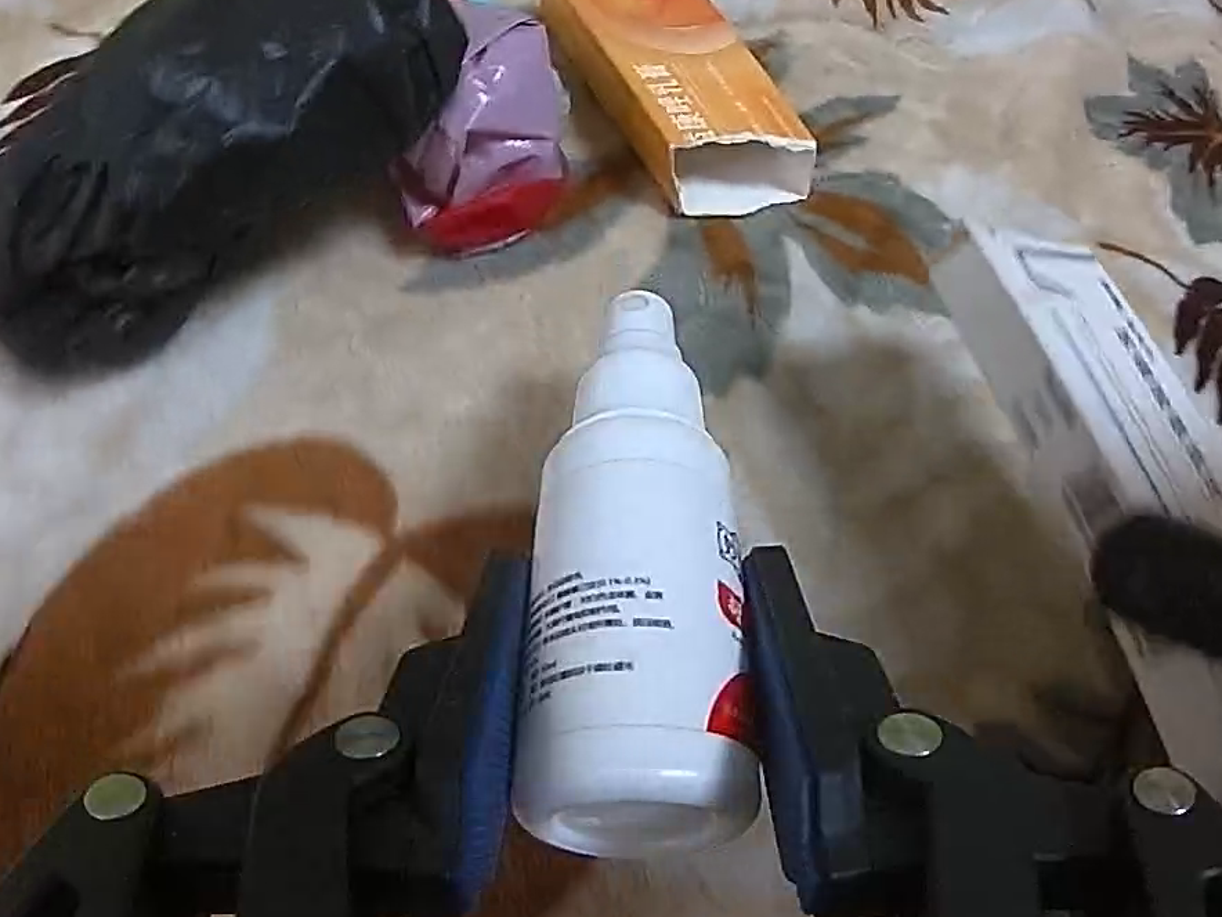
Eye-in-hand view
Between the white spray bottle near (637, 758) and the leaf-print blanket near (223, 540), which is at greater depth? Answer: The leaf-print blanket.
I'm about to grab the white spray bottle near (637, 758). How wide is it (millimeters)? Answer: 27 mm
